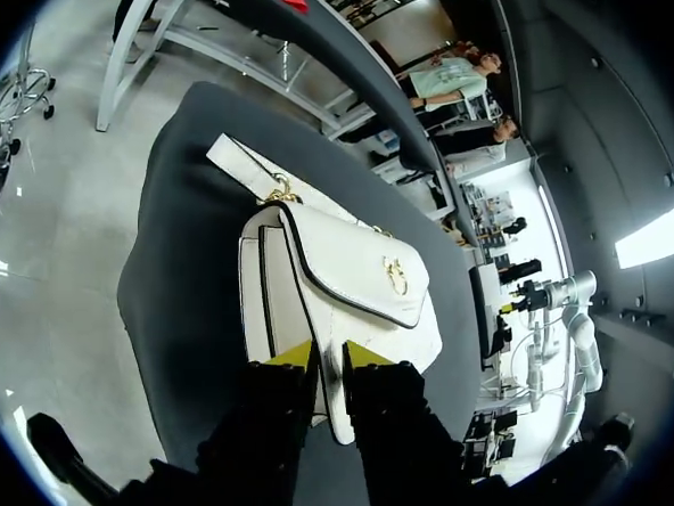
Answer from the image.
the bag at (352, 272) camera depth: 13.3 centimetres
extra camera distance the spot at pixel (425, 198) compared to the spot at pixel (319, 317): 394.7 centimetres
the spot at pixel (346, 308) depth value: 12.9 centimetres
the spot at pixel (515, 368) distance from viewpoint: 376.0 centimetres
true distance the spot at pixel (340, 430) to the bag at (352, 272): 8.6 centimetres
